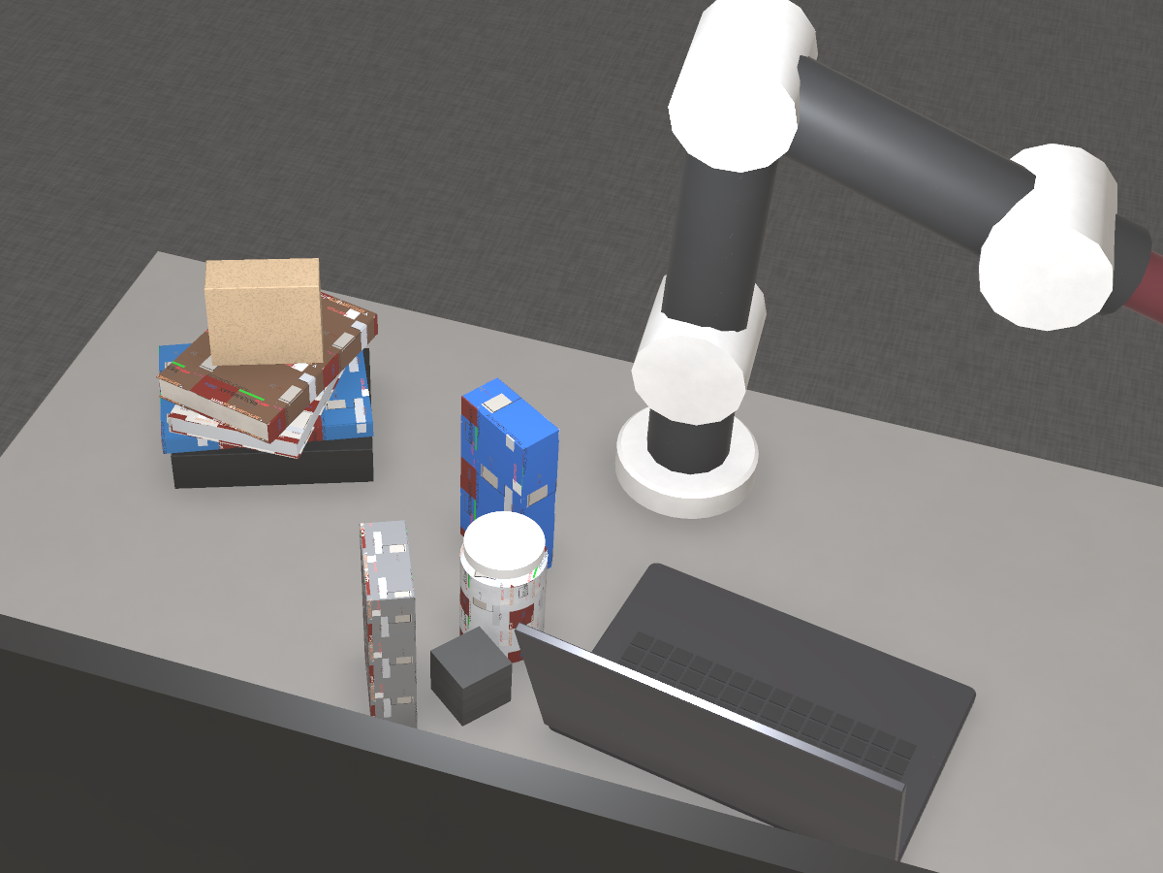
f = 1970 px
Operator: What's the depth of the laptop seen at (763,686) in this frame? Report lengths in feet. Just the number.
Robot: 6
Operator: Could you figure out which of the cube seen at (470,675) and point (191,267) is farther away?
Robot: point (191,267)
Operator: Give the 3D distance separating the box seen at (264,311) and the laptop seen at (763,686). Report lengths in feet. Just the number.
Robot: 2
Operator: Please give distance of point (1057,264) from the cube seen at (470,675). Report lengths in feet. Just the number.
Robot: 2
